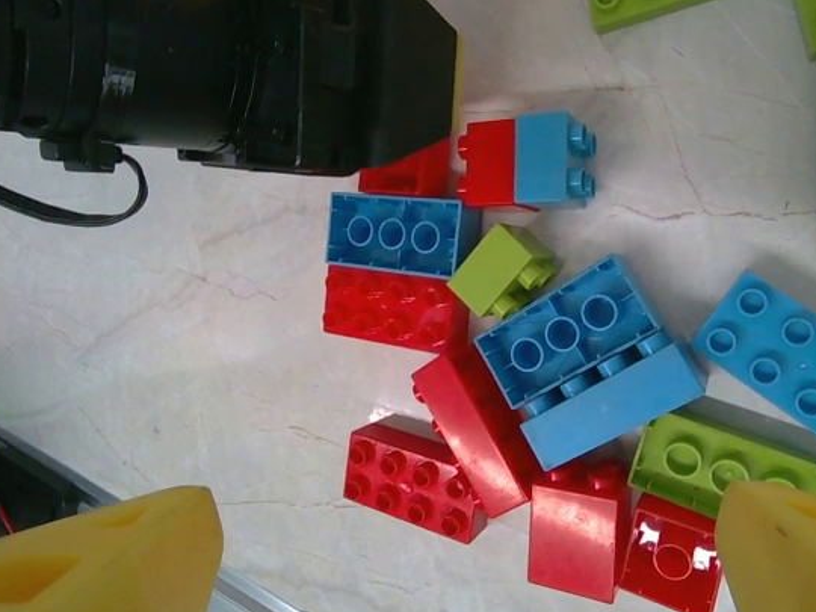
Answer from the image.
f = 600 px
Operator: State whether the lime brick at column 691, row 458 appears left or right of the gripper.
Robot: Right.
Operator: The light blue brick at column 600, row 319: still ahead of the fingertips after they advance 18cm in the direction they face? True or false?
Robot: False.
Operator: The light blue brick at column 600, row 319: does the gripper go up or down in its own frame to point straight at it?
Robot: Down.
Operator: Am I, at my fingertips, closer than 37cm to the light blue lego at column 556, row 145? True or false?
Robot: True.
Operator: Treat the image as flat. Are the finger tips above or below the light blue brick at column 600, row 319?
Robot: Below.
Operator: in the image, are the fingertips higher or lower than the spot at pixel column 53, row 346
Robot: Lower.
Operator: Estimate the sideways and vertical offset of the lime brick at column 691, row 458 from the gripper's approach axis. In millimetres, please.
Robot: Right by 83mm / down by 76mm.
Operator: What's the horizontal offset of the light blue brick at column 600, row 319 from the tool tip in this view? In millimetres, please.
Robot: Right by 51mm.
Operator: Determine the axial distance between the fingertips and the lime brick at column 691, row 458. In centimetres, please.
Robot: About 9.8cm.
